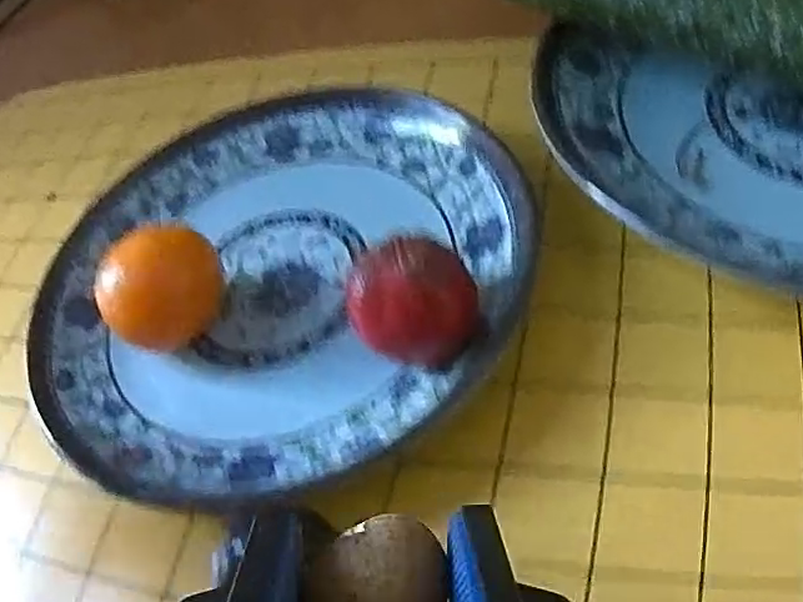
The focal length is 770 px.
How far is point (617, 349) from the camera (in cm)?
17.9
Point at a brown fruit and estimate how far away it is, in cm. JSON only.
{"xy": [374, 595], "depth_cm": 11.3}
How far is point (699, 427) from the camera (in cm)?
16.1
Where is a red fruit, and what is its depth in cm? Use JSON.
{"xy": [415, 301], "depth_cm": 16.6}
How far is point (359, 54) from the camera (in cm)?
28.4
